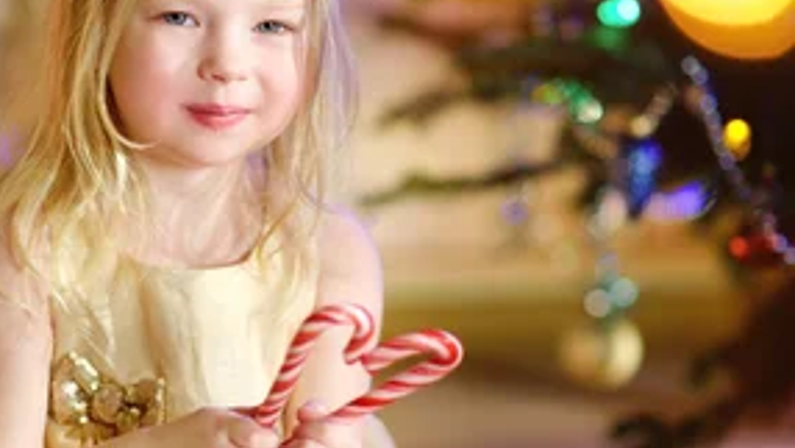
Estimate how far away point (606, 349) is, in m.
3.018
